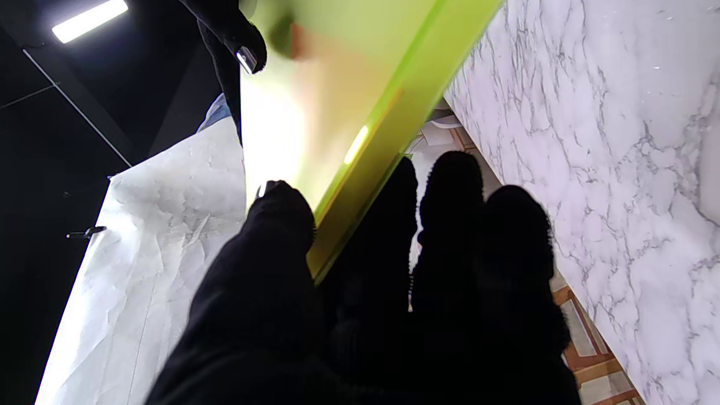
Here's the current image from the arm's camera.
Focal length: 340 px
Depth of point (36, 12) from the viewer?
2.73 m
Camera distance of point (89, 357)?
0.71 m
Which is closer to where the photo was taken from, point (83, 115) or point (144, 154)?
point (83, 115)
